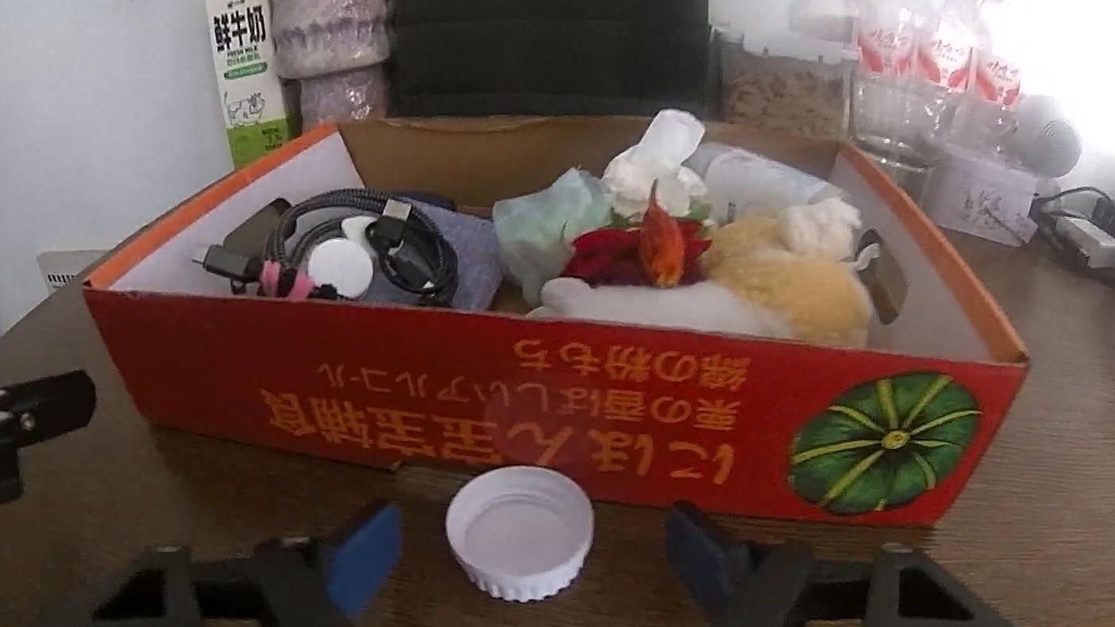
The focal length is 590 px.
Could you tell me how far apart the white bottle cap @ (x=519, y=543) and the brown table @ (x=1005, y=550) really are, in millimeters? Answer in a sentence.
The direct distance between the white bottle cap @ (x=519, y=543) and the brown table @ (x=1005, y=550) works out to 173 mm.
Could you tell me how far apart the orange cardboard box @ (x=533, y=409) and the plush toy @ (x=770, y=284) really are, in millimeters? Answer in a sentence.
The direct distance between the orange cardboard box @ (x=533, y=409) and the plush toy @ (x=770, y=284) works out to 89 mm.
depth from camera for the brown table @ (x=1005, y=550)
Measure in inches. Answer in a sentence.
In this image, the depth of the brown table @ (x=1005, y=550) is roughly 6.0 in.
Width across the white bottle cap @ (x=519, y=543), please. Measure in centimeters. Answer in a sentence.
The white bottle cap @ (x=519, y=543) is roughly 4.1 cm across.
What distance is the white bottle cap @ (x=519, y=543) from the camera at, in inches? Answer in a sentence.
The estimated depth of the white bottle cap @ (x=519, y=543) from the camera is 6.3 in.
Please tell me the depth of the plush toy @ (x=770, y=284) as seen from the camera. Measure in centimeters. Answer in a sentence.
The plush toy @ (x=770, y=284) is at a depth of 18.1 cm.
